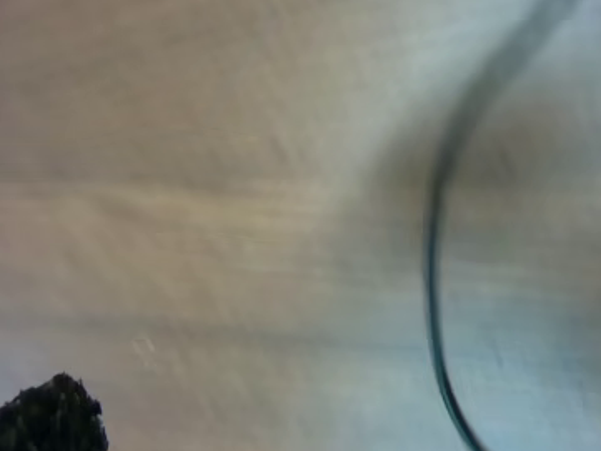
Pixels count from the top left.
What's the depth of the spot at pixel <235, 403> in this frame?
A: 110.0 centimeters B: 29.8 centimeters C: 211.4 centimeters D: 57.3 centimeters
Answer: B: 29.8 centimeters
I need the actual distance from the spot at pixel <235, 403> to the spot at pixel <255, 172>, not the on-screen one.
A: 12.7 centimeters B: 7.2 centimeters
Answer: A: 12.7 centimeters
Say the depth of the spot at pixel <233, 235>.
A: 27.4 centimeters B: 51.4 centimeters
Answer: A: 27.4 centimeters
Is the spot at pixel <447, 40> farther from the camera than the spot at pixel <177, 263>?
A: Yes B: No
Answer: B: No
